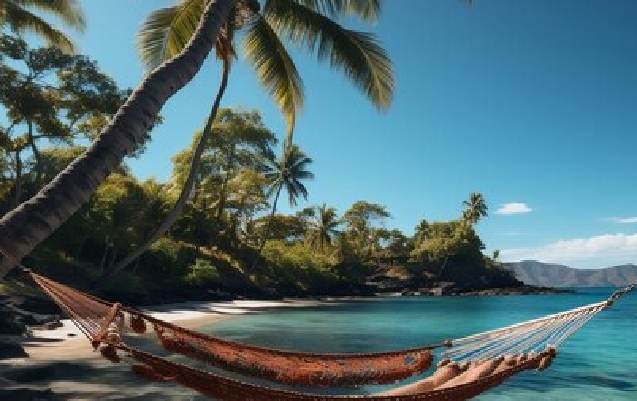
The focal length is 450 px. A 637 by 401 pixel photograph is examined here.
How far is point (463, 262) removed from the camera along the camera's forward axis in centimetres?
4192

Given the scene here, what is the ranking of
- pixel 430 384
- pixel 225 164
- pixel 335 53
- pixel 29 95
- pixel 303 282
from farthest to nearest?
pixel 303 282 > pixel 225 164 > pixel 29 95 > pixel 335 53 > pixel 430 384

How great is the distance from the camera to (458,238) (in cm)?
4068

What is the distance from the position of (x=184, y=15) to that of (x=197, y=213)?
16.8 metres

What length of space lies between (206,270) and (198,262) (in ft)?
1.96

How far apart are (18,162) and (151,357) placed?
53.6ft

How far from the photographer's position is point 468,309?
22.8 metres

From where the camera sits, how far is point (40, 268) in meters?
14.6

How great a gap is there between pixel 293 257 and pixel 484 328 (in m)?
16.9

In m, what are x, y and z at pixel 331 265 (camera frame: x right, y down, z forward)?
(1.08, 4.98, 33.41)

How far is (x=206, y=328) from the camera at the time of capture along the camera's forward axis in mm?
11178

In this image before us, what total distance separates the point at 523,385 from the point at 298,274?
2362 centimetres

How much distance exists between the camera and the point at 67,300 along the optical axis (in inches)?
106

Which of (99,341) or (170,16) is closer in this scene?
(99,341)

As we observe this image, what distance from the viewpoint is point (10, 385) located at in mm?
4612

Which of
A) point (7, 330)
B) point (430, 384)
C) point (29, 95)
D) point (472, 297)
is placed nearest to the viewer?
point (430, 384)

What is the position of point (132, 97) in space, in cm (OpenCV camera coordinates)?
(-128, -70, 324)

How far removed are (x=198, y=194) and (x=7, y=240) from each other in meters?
21.9

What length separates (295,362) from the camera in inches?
137

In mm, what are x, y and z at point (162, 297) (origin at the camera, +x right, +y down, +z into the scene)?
(-5881, 3715, 17086)

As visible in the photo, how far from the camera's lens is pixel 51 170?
17458mm

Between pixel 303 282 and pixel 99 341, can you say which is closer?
pixel 99 341

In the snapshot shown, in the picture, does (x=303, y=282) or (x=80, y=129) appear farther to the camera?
(x=303, y=282)
